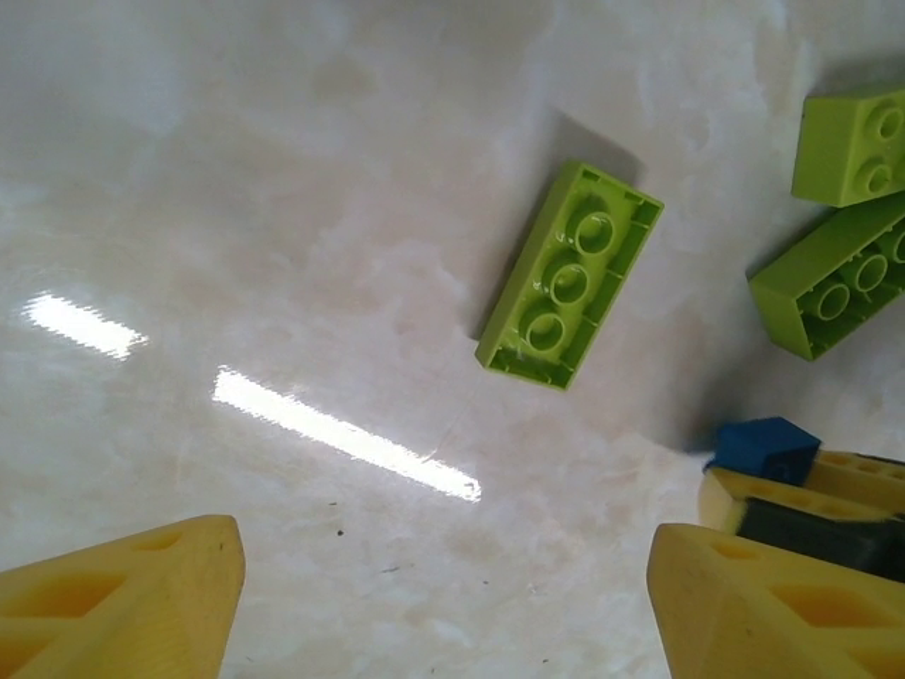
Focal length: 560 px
Of the right or left border of the picture, which does the lime green lego at (596, 222) sit away from?
left
A vertical line sweeps across the photo from right to left. Which does it reach last, the lime green lego at (596, 222) or the blue brick at (771, 449)?
the lime green lego
